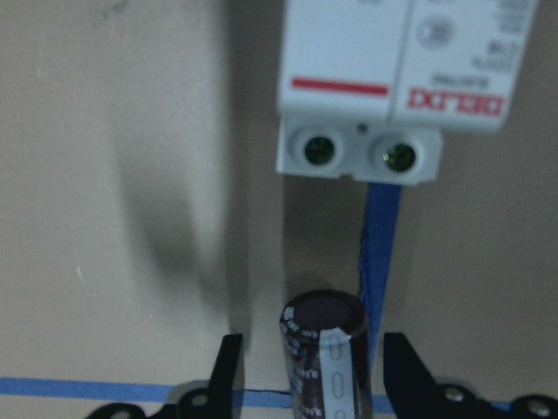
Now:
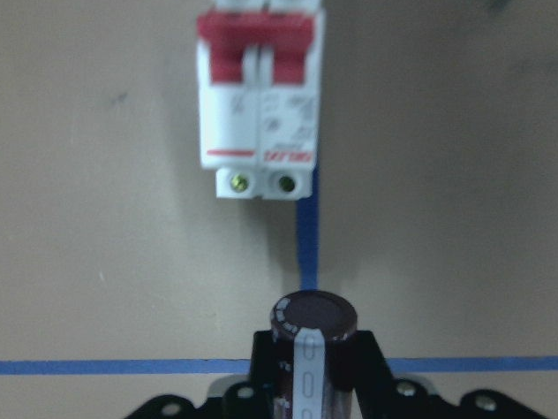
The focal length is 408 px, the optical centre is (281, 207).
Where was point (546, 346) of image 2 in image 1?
out of view
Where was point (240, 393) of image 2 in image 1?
on the gripper
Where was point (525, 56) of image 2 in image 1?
out of view
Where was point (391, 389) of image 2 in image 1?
on the gripper
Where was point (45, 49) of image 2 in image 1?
out of view
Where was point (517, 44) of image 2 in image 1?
out of view
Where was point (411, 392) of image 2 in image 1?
on the gripper
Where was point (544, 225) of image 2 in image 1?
out of view
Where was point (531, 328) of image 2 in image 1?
out of view
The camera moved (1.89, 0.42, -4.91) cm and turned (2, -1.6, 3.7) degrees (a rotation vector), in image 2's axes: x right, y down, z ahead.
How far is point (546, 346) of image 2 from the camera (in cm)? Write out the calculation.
Match in image 1: out of view, so can't triangulate
Depth by eye ≈ 21.3 cm
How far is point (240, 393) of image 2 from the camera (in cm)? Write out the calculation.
Match in image 1: it moves with the camera, so can't triangulate
Depth by eye ≈ 11.2 cm
